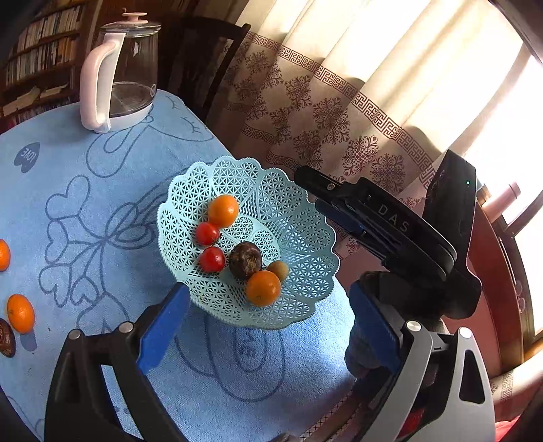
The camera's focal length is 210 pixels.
(1) Where in the image can you see a dark purple fruit?
Solution: <245, 260>
